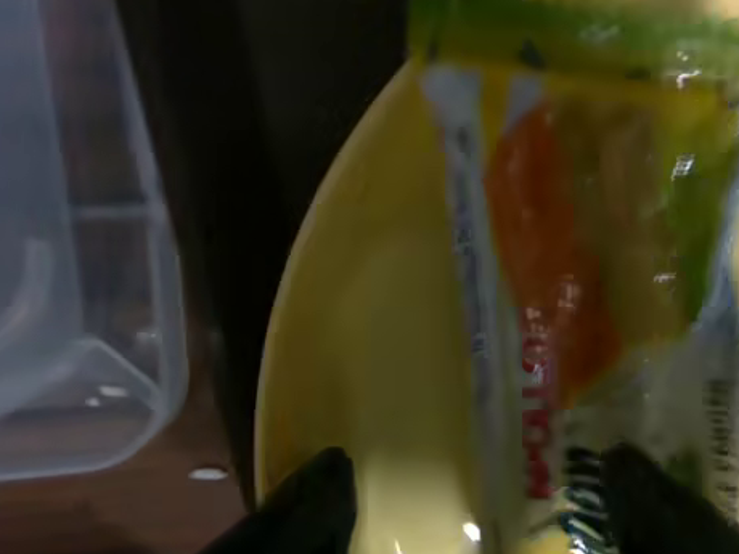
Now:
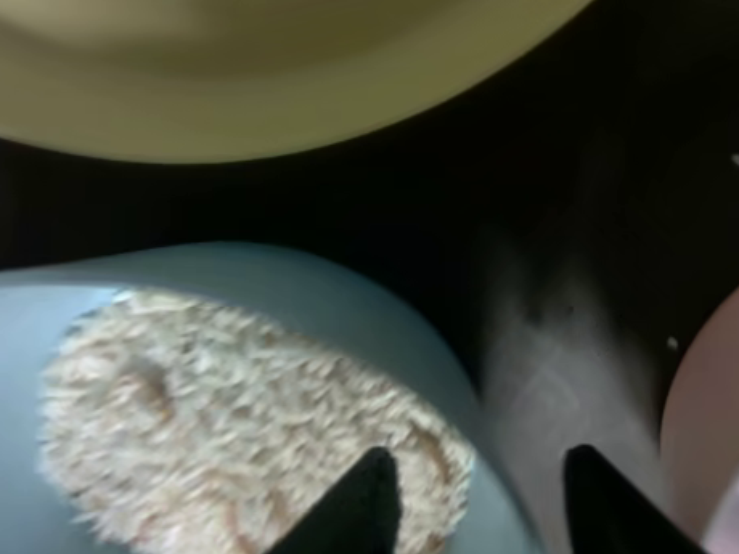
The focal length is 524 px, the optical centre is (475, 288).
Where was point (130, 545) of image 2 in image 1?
out of view
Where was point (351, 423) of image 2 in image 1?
out of view
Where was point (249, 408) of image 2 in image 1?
out of view
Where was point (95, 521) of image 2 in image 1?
out of view
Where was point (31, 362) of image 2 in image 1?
out of view
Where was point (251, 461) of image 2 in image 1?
out of view
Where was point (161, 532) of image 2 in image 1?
out of view
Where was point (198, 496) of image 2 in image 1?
out of view
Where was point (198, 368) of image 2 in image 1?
out of view
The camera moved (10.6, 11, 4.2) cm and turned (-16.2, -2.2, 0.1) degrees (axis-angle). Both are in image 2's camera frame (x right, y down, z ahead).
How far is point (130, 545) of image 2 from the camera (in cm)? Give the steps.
Same point in image 1: out of view, so can't triangulate
Estimated depth: about 12.2 cm
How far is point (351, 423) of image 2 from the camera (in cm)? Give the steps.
Same point in image 1: out of view, so can't triangulate
Estimated depth: about 11.0 cm
